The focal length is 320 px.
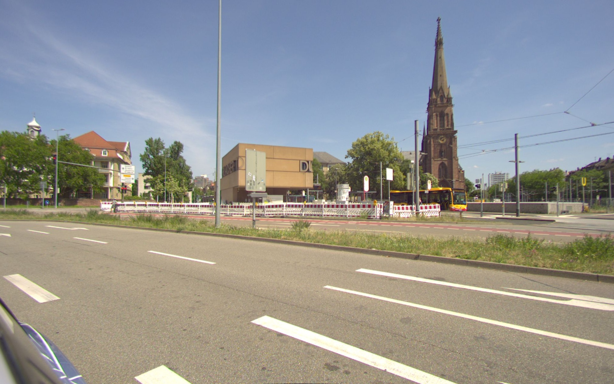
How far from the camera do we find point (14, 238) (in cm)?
1296

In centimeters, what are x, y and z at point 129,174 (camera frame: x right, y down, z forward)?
(-2314, -210, 4273)

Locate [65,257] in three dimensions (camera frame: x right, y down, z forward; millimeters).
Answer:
(-6245, 1701, 8408)

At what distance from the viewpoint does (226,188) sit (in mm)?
43178

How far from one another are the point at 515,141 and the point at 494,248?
2509cm

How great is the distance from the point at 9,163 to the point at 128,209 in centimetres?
6508

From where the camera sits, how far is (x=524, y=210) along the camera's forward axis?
39.5 meters

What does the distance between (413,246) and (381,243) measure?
929mm

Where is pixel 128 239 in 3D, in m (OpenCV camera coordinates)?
(-6.58, 1.78, 12.10)

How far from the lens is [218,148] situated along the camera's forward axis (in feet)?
46.7

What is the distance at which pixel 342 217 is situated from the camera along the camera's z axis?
75.3 feet

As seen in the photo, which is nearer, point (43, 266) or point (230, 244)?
point (43, 266)

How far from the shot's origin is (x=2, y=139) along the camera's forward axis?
78.2 m

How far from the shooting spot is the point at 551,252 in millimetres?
7498

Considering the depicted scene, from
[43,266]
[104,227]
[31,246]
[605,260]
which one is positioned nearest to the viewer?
[605,260]

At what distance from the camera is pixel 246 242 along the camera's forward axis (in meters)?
10.5

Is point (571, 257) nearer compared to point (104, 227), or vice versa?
point (571, 257)

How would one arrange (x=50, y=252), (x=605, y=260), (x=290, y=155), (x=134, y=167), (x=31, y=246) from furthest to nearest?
(x=134, y=167) → (x=290, y=155) → (x=31, y=246) → (x=50, y=252) → (x=605, y=260)

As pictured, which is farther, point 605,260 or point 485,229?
point 485,229

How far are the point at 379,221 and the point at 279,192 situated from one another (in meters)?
22.2

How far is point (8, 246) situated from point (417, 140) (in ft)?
75.3

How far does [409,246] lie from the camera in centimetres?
849

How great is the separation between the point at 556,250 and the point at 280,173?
30735 mm
